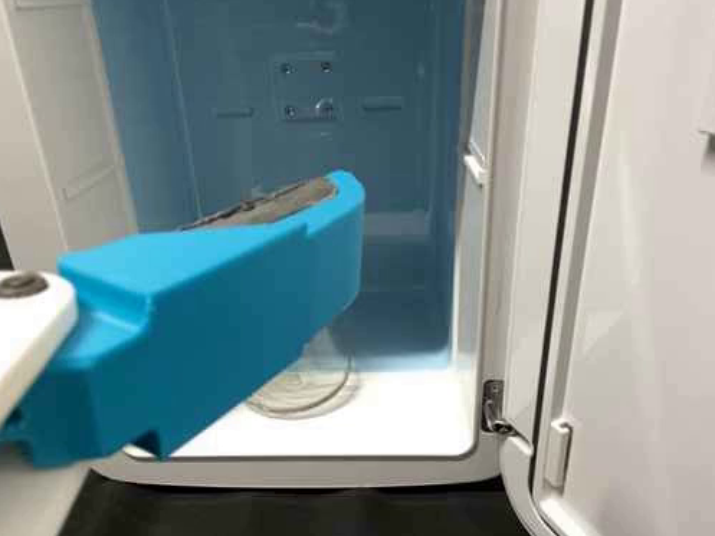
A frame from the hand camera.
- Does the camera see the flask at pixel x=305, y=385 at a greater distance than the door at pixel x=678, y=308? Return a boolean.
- true
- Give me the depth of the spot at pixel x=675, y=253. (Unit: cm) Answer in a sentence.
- In this image, the depth of the spot at pixel x=675, y=253 is roughly 22.4 centimetres.
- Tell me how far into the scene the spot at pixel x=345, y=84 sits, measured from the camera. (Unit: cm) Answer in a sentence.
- Along the camera's viewing axis, the spot at pixel x=345, y=84 is 46.9 centimetres out.
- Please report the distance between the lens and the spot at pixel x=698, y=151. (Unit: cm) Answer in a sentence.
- The picture puts the spot at pixel x=698, y=151 at a depth of 20.9 centimetres.
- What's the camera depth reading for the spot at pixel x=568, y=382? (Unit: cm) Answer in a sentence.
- From where the picture was taken, the spot at pixel x=568, y=382 is about 28.7 centimetres away.
